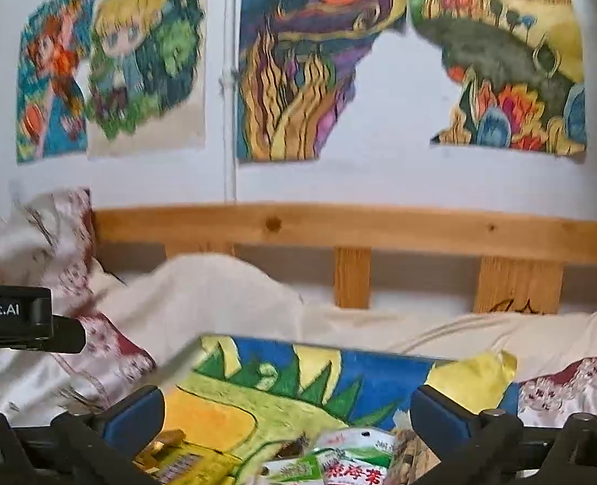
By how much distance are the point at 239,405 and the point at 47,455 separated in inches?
13.66

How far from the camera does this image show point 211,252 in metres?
0.58

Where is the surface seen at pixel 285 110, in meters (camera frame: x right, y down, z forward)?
(-0.018, -0.196, 0.588)

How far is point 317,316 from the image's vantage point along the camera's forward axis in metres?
0.49

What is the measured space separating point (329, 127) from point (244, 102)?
136 mm

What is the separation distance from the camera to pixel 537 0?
454mm

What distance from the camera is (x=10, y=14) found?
0.72 metres

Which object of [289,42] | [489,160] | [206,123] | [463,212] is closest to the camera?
[463,212]

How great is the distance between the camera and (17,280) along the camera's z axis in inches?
17.39

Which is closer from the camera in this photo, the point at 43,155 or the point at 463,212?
the point at 463,212

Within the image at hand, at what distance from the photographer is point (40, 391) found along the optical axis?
34.3 cm

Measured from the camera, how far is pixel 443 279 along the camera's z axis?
0.53 m

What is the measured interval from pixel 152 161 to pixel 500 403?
0.62 meters

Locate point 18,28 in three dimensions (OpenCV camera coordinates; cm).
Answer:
(-65.3, -54.0, 71.6)

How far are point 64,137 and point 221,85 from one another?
0.36m

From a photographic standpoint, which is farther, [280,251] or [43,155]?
[43,155]

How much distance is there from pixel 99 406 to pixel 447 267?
1.471 ft

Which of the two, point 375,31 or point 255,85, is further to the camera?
point 255,85

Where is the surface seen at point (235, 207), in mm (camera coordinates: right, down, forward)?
(-86, -49, 565)

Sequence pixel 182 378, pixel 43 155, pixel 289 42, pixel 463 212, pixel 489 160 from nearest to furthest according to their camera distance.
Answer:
pixel 182 378
pixel 463 212
pixel 489 160
pixel 289 42
pixel 43 155

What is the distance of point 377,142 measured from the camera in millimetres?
562

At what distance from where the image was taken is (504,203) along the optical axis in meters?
0.52

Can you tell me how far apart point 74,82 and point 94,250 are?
36.3 centimetres
